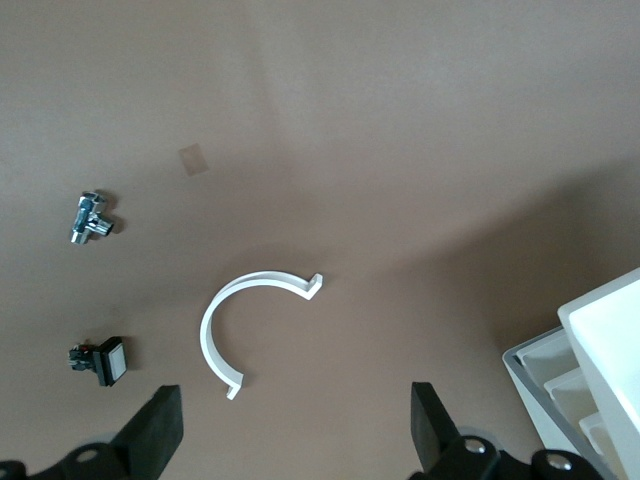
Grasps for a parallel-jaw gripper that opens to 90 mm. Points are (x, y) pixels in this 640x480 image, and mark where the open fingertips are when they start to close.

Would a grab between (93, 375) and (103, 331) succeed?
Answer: Yes

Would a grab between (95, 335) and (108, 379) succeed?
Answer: Yes

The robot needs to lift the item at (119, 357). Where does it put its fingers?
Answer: [[66, 360], [130, 357]]

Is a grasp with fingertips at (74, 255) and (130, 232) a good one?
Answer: No

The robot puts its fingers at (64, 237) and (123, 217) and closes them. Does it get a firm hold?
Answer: Yes

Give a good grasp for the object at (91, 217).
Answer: [[70, 212], [123, 229]]

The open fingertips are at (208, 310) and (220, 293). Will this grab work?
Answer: No

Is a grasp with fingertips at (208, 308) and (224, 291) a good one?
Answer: No

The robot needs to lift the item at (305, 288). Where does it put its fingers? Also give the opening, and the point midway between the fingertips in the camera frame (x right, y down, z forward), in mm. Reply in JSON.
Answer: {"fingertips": [[205, 293], [227, 306]], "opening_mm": 30, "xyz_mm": [-127, 66, 462]}

